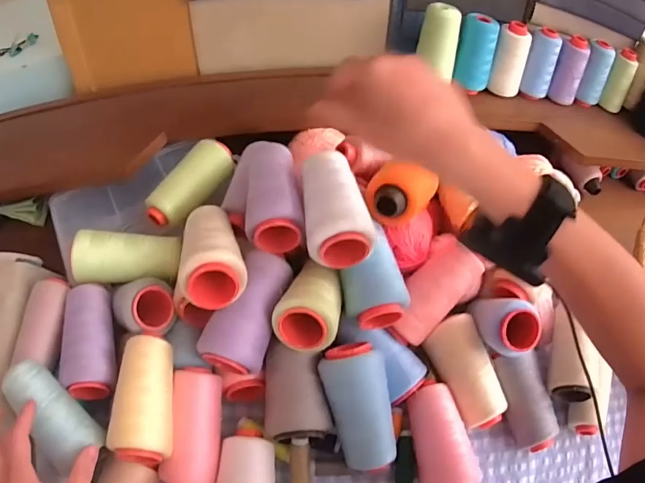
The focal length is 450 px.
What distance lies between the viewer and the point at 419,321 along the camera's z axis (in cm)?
40.4

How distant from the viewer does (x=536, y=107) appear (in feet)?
1.940

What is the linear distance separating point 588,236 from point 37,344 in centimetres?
45.7

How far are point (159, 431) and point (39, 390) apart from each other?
0.364 feet

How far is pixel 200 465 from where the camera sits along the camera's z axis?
13.26 inches

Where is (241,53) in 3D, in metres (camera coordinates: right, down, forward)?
(-0.110, -0.269, 0.594)

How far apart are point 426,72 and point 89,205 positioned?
0.423 m

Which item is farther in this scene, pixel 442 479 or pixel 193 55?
pixel 193 55

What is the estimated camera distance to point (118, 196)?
50.6 centimetres

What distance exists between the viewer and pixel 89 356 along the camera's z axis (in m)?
0.349

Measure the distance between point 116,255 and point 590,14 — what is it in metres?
0.705

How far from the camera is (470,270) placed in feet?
1.326

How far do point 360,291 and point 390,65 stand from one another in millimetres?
184

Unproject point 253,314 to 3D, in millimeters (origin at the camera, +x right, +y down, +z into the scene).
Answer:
(-56, 60, 360)

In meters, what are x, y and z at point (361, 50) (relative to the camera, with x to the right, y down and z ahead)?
(0.058, -0.273, 0.597)

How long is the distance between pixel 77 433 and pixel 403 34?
23.86 inches

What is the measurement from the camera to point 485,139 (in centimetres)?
25.6

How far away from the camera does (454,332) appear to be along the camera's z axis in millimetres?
408

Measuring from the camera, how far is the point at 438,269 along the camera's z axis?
39.6 cm
